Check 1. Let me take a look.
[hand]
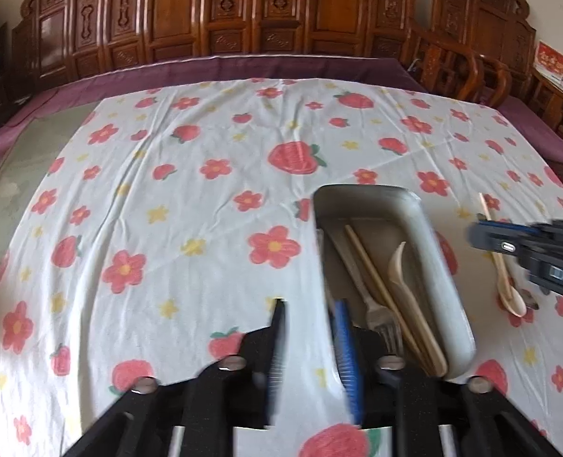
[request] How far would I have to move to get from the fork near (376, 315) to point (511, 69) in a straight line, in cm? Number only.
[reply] 166.9
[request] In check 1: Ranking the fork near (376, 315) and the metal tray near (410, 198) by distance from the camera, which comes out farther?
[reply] metal tray
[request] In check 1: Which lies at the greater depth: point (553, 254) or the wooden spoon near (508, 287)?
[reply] wooden spoon near (508, 287)
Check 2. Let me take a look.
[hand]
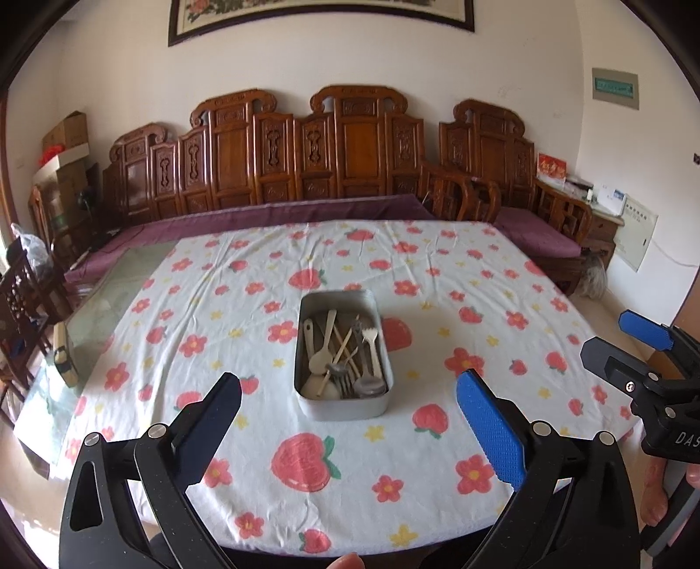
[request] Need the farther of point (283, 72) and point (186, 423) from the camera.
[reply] point (283, 72)
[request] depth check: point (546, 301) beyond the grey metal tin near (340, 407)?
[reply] yes
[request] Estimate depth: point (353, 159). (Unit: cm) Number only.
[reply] 129.0
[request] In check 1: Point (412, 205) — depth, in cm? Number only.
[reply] 30.1
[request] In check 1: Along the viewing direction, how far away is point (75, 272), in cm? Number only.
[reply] 28.4
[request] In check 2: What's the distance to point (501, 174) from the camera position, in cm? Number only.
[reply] 133.6
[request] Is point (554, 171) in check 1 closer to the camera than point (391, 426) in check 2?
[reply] no
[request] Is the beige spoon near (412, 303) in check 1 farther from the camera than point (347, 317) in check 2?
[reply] no
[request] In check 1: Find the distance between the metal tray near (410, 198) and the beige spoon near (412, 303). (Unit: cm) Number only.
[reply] 11.6
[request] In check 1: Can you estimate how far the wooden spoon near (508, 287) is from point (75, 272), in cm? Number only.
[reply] 52.2
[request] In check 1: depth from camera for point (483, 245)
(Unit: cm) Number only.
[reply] 16.9
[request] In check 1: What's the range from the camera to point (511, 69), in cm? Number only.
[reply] 102.5
